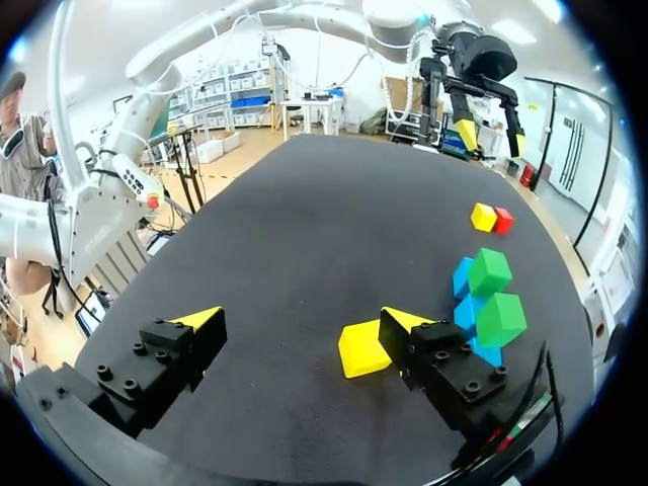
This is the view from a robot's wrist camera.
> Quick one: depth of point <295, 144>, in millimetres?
It's roughly 513 millimetres from the lens.
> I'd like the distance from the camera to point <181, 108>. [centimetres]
Maybe 396.0 centimetres.
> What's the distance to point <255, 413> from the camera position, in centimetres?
About 10.3 centimetres from the camera.
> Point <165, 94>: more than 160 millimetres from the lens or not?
yes
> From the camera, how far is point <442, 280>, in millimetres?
The depth is 187 millimetres.
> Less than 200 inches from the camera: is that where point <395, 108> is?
yes
